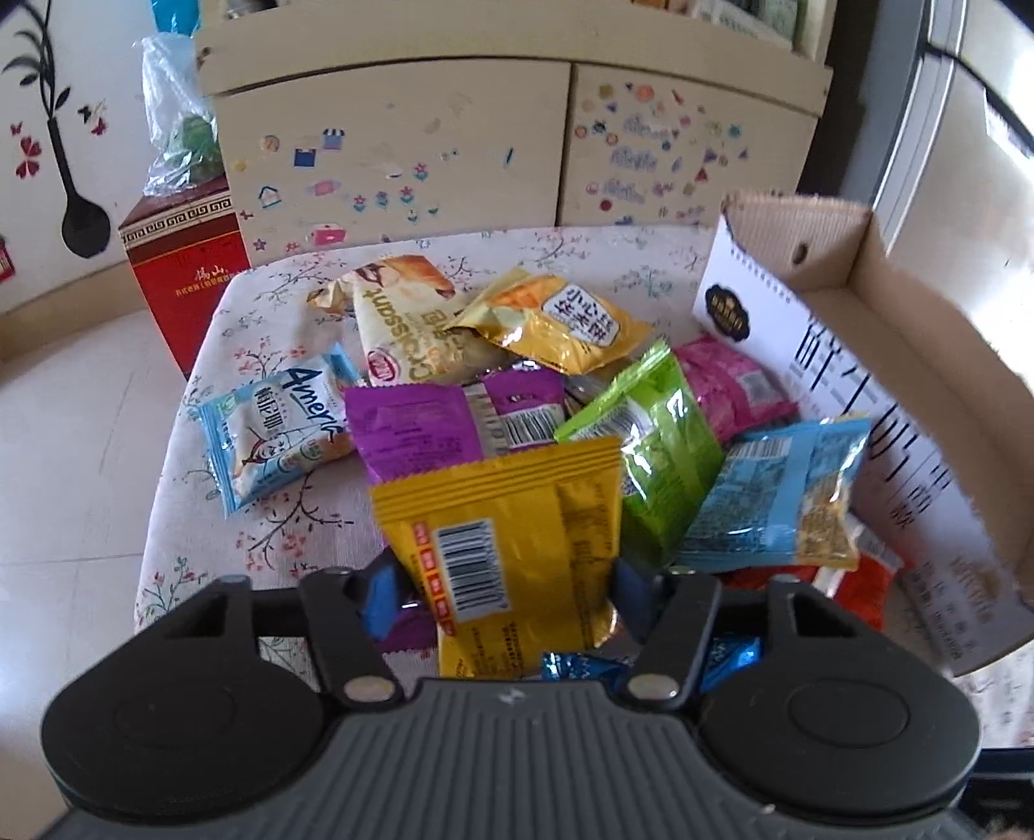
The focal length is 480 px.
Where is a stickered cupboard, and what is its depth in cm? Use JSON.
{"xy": [517, 149], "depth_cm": 32.9}
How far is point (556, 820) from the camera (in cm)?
3.8
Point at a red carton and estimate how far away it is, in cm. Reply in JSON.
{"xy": [188, 265], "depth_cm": 47.9}
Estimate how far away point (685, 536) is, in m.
0.17
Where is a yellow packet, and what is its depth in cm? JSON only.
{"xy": [511, 537], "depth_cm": 12.1}
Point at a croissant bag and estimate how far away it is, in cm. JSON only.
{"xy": [401, 324], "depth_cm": 21.7}
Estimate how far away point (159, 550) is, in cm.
17.8
